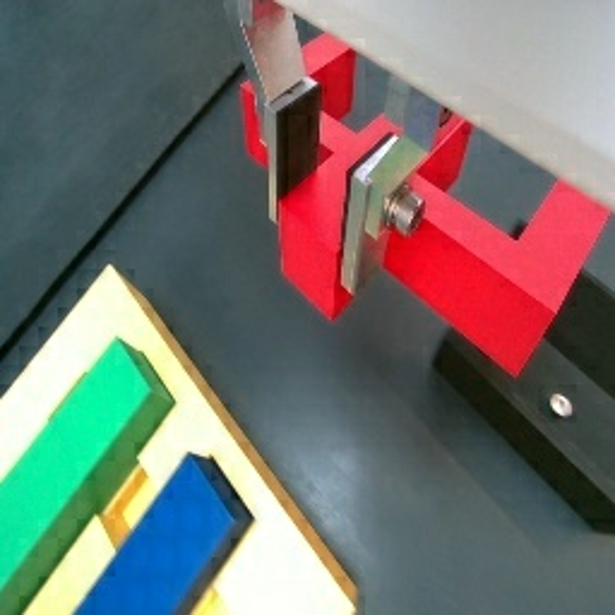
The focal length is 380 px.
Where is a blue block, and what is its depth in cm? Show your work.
Pixel: (188, 532)
Edge pixels: (136, 530), (210, 583)
Span in pixels = sqrt((210 - 136)**2 + (583 - 530)**2) = 91 px
Physical span ~ 4.3 cm
Distance from the camera = focal length * physical span / span in pixels = 380 * 4.3 / 91 = 18.0 cm
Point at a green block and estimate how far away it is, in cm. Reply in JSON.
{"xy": [90, 445], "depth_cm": 20.2}
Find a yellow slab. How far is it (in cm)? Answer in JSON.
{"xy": [282, 568], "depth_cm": 19.5}
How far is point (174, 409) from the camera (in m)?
0.229
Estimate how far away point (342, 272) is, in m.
0.142
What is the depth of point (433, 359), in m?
0.255
